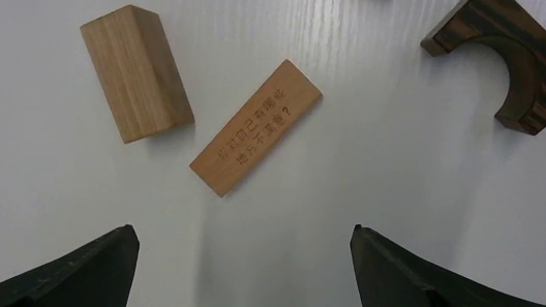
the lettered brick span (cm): 7.5
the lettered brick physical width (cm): 2.5
